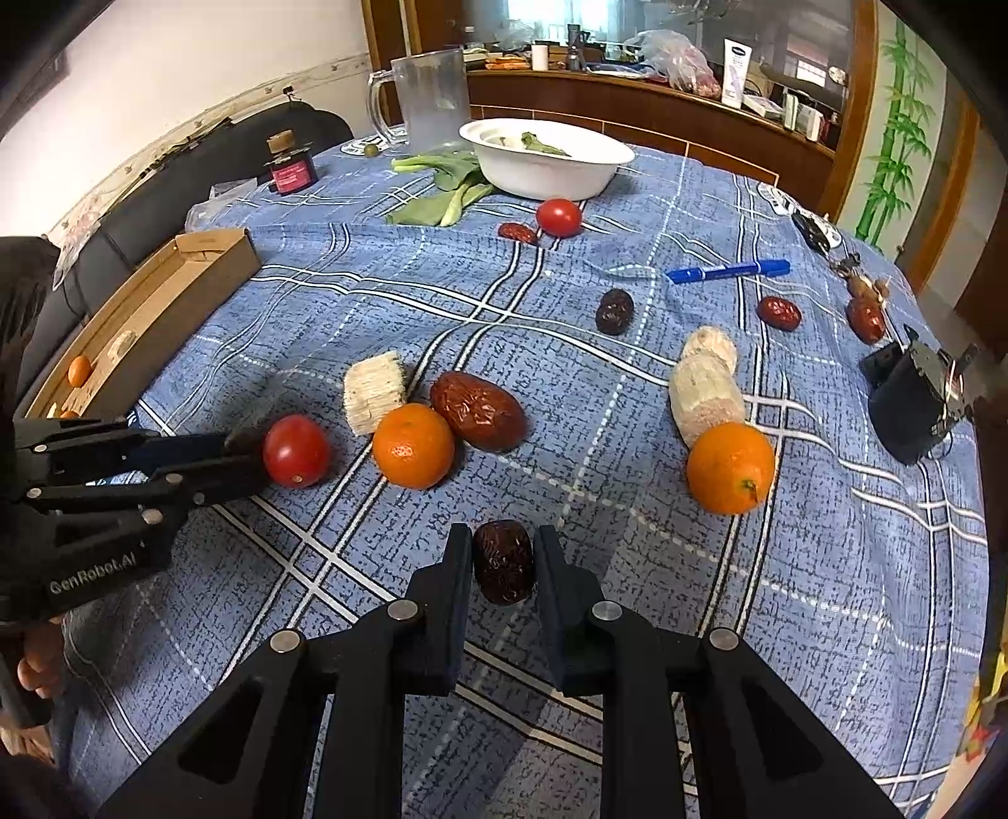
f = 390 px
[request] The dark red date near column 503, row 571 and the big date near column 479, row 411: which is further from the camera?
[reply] the big date
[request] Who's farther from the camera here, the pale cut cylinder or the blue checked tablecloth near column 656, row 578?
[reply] the pale cut cylinder
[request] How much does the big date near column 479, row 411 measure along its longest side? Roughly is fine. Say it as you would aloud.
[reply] four centimetres
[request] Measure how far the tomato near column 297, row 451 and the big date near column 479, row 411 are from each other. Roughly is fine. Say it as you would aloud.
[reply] seven centimetres
